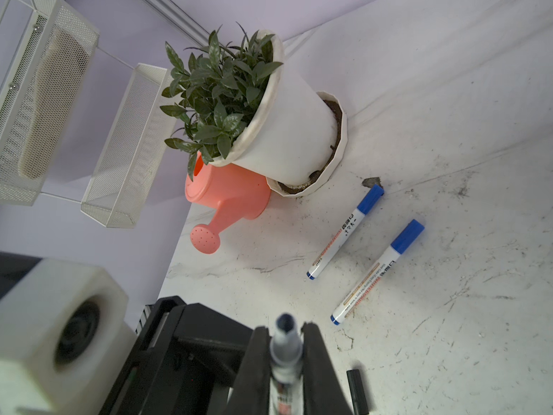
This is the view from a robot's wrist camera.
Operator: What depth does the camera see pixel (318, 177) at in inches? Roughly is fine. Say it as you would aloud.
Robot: fourteen inches
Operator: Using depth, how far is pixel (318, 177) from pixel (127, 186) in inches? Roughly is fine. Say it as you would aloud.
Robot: fifteen inches
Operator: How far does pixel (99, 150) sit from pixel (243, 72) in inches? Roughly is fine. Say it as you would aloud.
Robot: nineteen inches
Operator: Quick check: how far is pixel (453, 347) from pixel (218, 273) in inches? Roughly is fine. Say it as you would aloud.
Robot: fifteen inches
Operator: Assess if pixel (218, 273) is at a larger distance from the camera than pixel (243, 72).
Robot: yes
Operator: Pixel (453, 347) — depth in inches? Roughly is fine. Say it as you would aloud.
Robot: eight inches
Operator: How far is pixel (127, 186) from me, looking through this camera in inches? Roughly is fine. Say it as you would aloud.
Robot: nineteen inches
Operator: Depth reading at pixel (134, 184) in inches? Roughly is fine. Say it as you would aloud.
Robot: twenty inches
